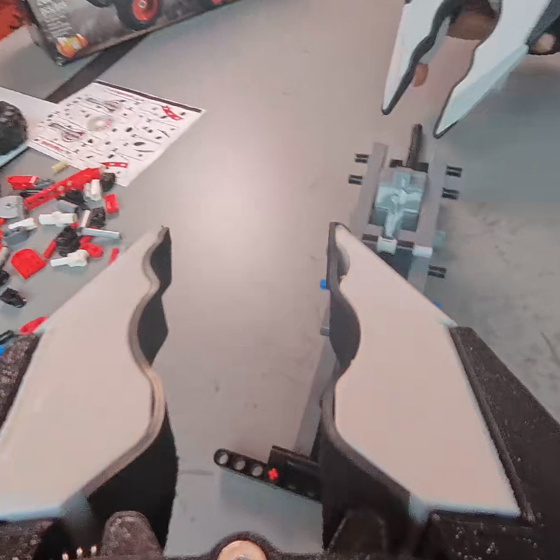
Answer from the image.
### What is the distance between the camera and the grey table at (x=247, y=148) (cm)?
The depth is 34.7 cm.

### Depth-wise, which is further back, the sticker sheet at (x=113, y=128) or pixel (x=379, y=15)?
I'd go with pixel (x=379, y=15).

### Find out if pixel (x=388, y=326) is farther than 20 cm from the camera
No.

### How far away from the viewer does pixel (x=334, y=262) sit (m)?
About 0.128 m from the camera.

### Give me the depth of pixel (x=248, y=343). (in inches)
The camera is 9.6 in from pixel (x=248, y=343).

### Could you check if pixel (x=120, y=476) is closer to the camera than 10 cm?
Yes.

